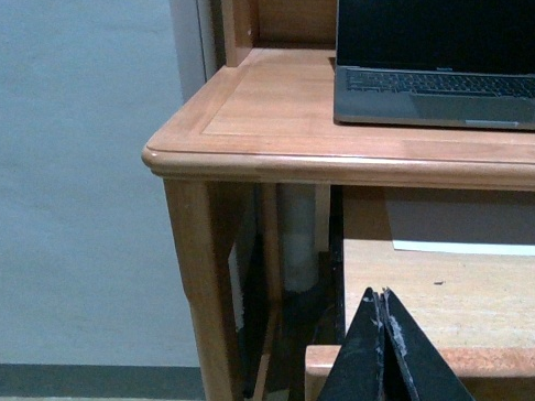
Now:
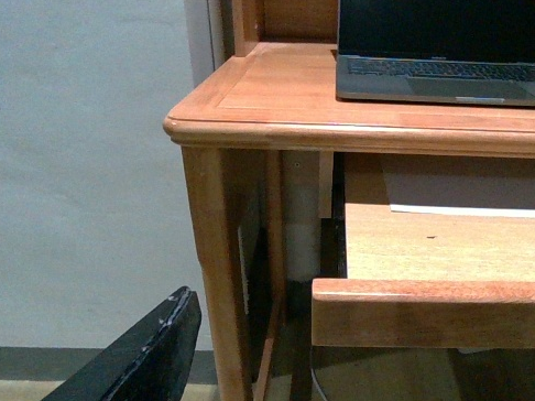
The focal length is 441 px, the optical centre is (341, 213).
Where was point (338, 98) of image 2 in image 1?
[336, 121]
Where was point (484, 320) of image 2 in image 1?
[501, 393]
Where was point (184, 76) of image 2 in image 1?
[172, 88]
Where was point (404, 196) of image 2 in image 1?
[409, 231]
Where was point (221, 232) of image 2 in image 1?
[209, 267]
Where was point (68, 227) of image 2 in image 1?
[53, 243]
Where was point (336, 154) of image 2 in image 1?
[333, 186]
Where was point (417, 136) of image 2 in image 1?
[424, 168]
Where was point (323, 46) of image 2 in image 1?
[320, 53]
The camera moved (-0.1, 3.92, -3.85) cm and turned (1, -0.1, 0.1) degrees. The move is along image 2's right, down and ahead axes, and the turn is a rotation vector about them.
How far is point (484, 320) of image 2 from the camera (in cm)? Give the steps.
Same point in image 1: (501, 393)
Lens distortion: small
With the camera's turn undone = (501, 393) rotated by (-1, 0.1, -0.1) degrees = (503, 402)
Disparity in y = 402 − 320 = 82 px
Pixels from centre = 402 − 213 = 189 px
Depth = (focal length × move down − pixels from centre × move ahead) ÷ disparity = (441 × 3.92 − 189 × (-3.85)) ÷ 82 = (1728.72 − (-727.65)) ÷ 82 = 2456.37 ÷ 82 = 30.0 cm
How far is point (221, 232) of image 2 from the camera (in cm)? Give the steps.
Same point in image 1: (209, 267)
Lens distortion: small
With the camera's turn undone = (209, 267) rotated by (-1, 0.1, -0.1) degrees = (210, 275)
Disparity in y = 275 − 232 = 43 px
Pixels from centre = 275 − 213 = 62 px
Depth = (focal length × move down − pixels from centre × move ahead) ÷ disparity = (441 × 3.92 − 62 × (-3.85)) ÷ 43 = (1728.72 − (-238.7)) ÷ 43 = 1967.42 ÷ 43 = 45.8 cm
